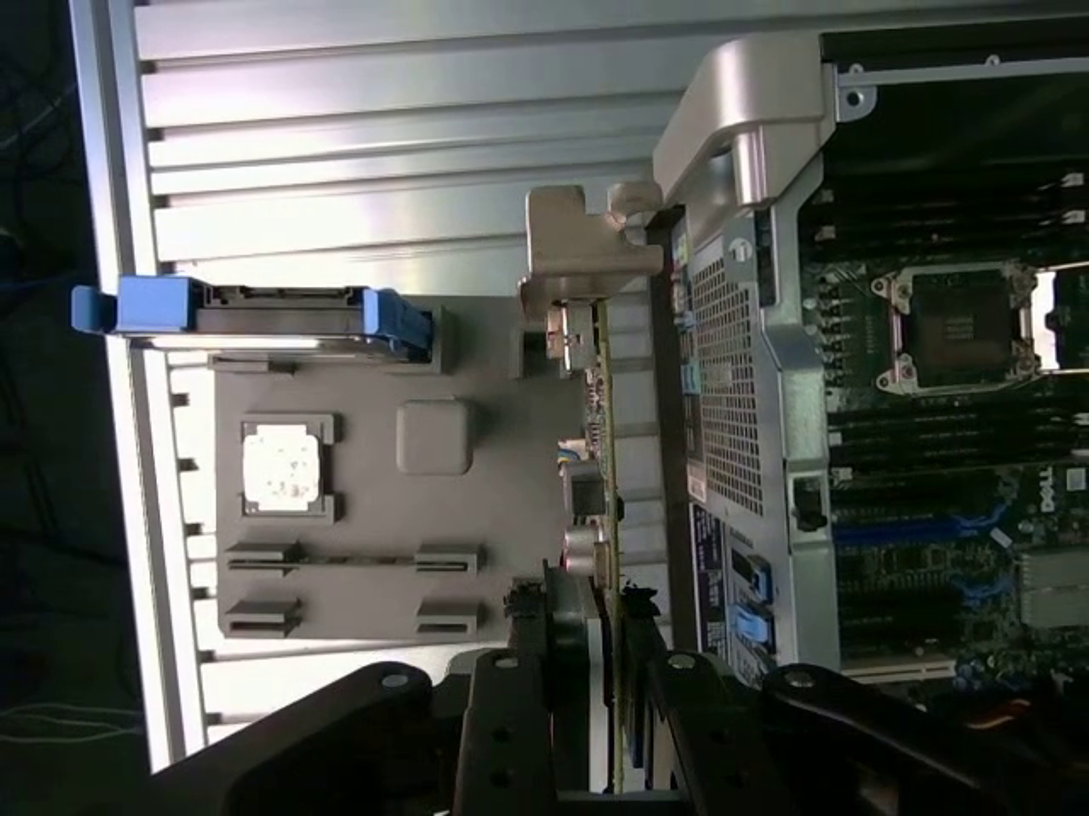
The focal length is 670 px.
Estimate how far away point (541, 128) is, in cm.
40.1
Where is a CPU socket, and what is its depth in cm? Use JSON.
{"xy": [958, 315], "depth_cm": 38.8}
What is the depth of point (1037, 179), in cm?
38.4
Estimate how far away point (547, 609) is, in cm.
14.0
